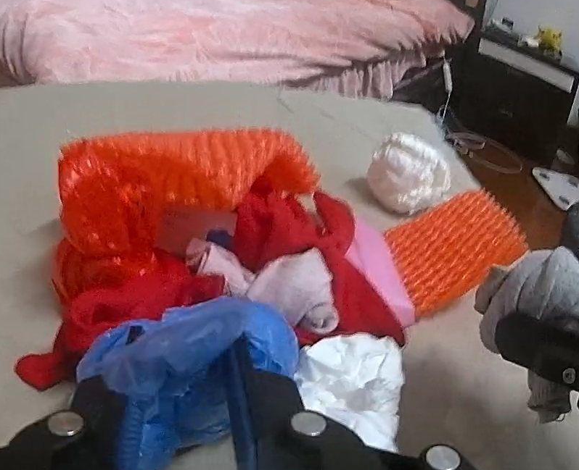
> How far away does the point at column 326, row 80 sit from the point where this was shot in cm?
96.6 cm
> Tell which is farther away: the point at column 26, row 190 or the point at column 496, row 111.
The point at column 496, row 111
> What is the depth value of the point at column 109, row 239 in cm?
17.3 cm
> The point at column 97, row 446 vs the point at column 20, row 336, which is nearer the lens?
The point at column 97, row 446
